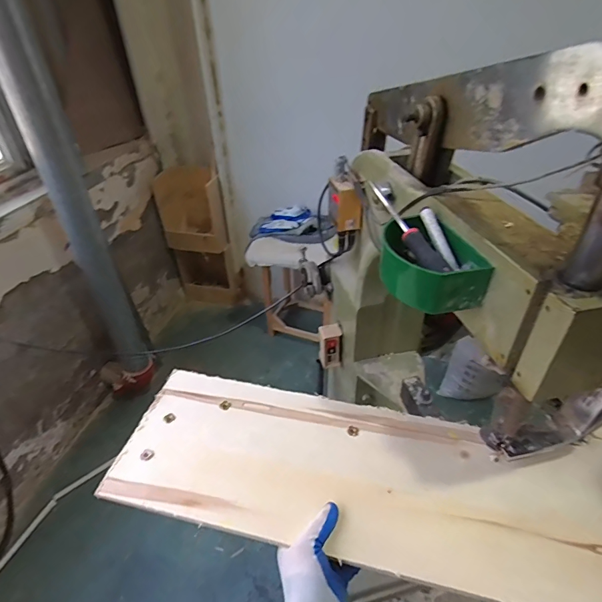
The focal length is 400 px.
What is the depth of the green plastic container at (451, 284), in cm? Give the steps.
Opposite edges: (379, 267), (493, 267)
Actual span: about 14.0 cm
Apparent span = 493 - 379 = 114 px
Distance from the camera = focal length * actual span / apparent span = 400 * 14.0 / 114 = 49.1 cm
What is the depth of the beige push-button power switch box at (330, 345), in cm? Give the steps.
Opposite edges: (330, 324), (331, 367)
Actual span: about 10.9 cm
Apparent span = sqrt((331 - 330)^2 + (367 - 324)^2) = 43 px
Distance from the camera = focal length * actual span / apparent span = 400 * 10.9 / 43 = 101.4 cm
